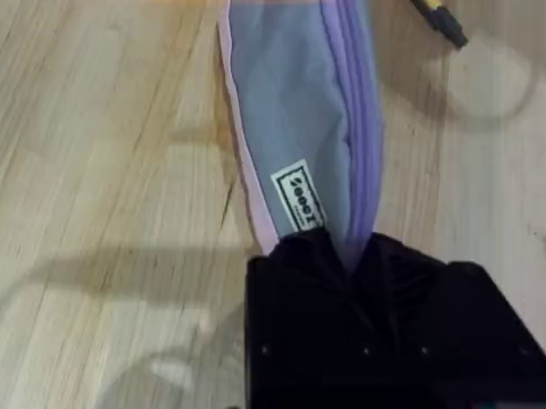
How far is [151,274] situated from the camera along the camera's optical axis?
0.242m

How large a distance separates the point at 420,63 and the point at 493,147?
78mm

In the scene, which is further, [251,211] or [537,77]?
[537,77]

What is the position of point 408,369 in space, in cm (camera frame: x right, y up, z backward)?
(3.0, -3.7, -9.5)

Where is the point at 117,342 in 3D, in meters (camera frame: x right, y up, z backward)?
(-0.089, -0.079, -0.230)

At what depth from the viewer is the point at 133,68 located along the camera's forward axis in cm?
27.5

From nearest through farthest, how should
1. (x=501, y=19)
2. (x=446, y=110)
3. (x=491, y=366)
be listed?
(x=491, y=366), (x=446, y=110), (x=501, y=19)

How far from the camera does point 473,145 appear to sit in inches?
11.84

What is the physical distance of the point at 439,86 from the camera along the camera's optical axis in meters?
0.309

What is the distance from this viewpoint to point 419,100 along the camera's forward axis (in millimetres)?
303

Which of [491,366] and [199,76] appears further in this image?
[199,76]

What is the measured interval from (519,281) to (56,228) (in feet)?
0.961

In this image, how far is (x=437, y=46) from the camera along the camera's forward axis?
1.043 feet

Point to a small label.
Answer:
(300, 203)

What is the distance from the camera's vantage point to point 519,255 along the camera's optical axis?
0.934ft

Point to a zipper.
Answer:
[361, 125]

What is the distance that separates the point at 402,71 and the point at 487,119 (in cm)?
6.9

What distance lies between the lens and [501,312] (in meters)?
0.115

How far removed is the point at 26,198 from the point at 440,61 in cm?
29.9
